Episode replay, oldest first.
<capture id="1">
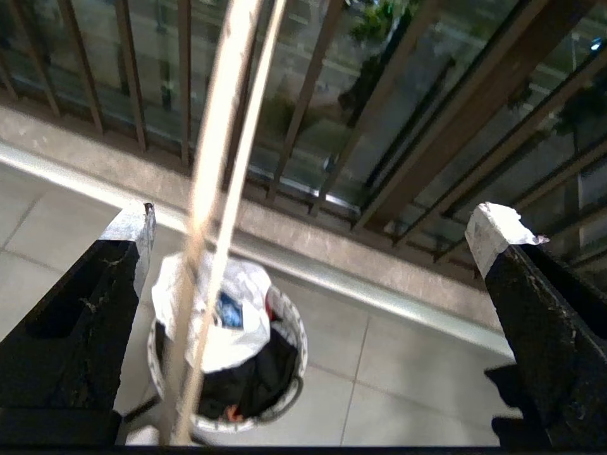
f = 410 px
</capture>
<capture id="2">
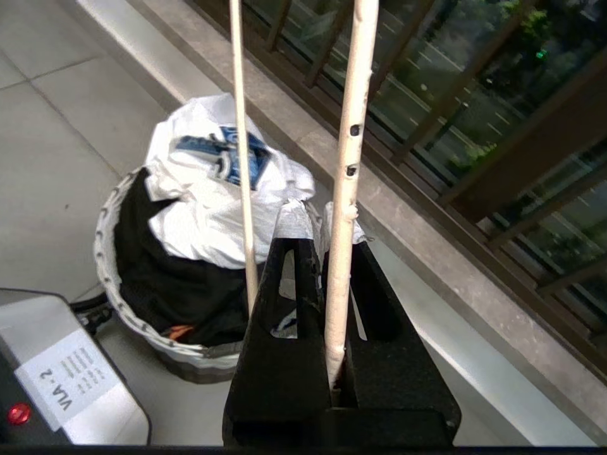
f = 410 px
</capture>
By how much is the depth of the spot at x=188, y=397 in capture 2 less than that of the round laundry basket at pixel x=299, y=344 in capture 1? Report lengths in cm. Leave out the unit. 16.9
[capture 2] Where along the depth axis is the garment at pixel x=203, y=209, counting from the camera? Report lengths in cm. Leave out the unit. 56.0
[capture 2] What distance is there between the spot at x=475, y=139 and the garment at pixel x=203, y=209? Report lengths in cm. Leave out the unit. 50.5
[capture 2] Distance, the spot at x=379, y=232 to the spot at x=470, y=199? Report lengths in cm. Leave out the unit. 18.1
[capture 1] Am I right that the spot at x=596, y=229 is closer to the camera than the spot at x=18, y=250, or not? yes
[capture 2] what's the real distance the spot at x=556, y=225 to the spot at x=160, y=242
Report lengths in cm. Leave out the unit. 66.7
